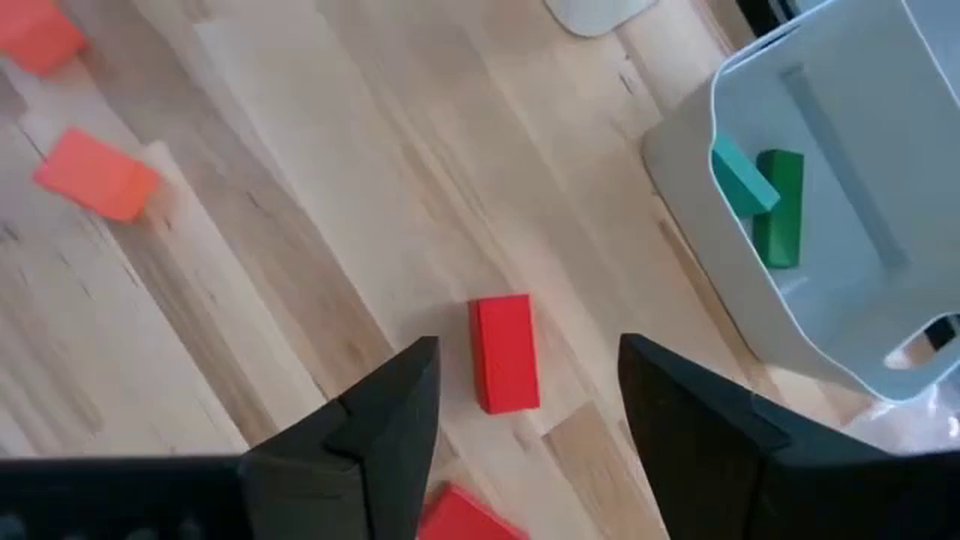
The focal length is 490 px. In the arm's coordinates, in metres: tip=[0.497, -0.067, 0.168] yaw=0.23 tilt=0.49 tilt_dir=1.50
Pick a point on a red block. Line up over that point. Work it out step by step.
Red block: at (504, 350)
Where the gripper would land: (460, 335)
Error right in the picture ≈ 0.020 m
Error up in the picture ≈ -0.007 m
Picture right, in the arm's axes = (cos(yaw), sin(yaw)) = (cos(0.23), sin(0.23)) = (0.974, 0.228)
Picture up, in the arm's axes = (-sin(yaw), cos(yaw)) = (-0.228, 0.974)
Move = error right · picture right + error up · picture up = 0.020 · (0.974, 0.228) + (-0.007) · (-0.228, 0.974) = (0.021, -0.002) m
New position = tip + move = (0.497, -0.067) + (0.021, -0.002) = (0.518, -0.069) m
Length of the move = √(0.021² + (-0.002)²) = 0.021 m
Already lined up (within 0.02 m)? 0.021 ≥ 0.02, so no
